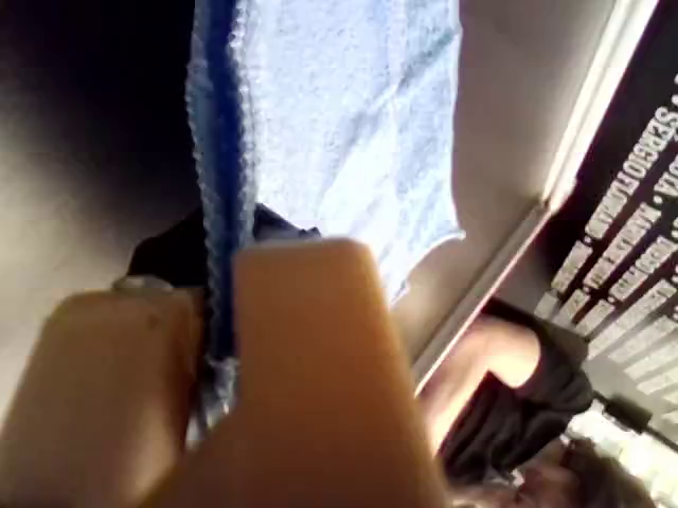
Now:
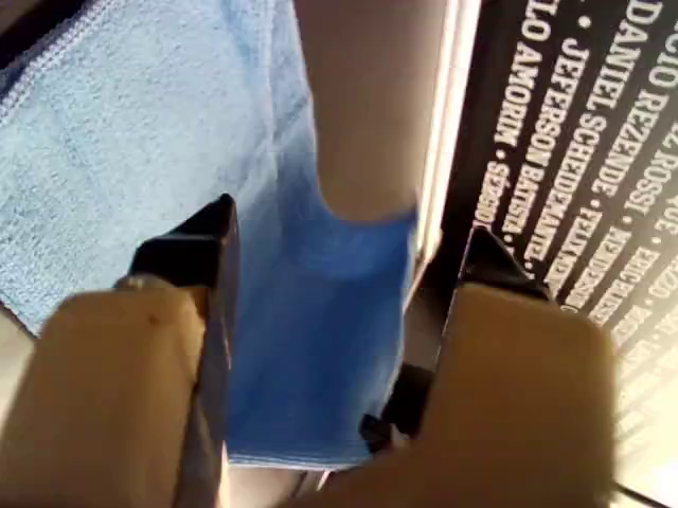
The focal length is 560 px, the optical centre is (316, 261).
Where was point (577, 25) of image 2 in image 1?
out of view
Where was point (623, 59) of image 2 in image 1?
out of view
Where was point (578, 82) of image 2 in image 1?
out of view
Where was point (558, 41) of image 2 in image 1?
out of view
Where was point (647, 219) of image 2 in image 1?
out of view
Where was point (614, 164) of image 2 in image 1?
out of view
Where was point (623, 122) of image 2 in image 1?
out of view
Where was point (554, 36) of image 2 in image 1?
out of view
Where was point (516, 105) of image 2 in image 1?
out of view
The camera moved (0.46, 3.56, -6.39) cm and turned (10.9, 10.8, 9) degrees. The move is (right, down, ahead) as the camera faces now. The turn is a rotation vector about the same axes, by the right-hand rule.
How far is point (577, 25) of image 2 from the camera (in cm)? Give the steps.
In image 1: out of view, so can't triangulate
Estimated depth ~ 53.0 cm
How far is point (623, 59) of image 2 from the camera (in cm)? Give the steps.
In image 1: out of view, so can't triangulate
Estimated depth ~ 53.5 cm
